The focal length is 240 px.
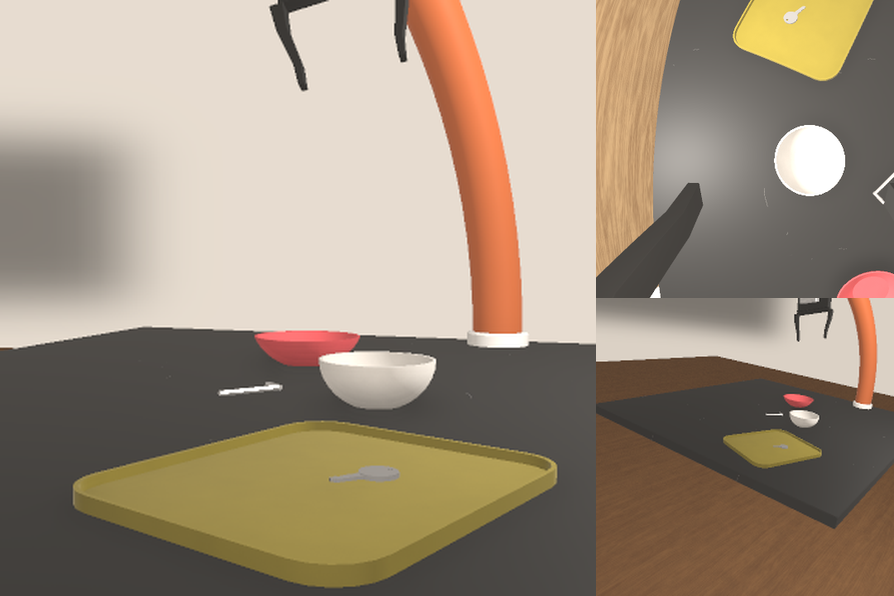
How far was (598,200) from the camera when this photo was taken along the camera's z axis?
566 mm

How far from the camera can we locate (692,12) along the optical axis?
1.544 feet

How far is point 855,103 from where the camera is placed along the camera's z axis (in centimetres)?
36.6

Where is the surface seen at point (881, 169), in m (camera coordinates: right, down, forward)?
(0.224, 0.034, 0.356)

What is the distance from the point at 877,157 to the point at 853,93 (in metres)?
0.11

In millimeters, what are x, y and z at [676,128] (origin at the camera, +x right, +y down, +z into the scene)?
(-142, -41, 493)

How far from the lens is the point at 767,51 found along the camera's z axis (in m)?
0.41

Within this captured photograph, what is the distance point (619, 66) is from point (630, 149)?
23.4cm

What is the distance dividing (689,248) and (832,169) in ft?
1.15

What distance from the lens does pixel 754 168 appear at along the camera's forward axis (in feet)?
1.43

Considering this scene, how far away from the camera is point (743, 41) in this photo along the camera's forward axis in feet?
1.41

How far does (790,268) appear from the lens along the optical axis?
0.42 metres

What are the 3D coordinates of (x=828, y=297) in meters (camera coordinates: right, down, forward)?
(0.153, 0.295, 0.399)

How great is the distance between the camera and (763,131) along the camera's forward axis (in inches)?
16.76

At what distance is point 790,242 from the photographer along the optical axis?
0.42 meters

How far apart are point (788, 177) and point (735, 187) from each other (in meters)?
0.11

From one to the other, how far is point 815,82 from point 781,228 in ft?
0.87
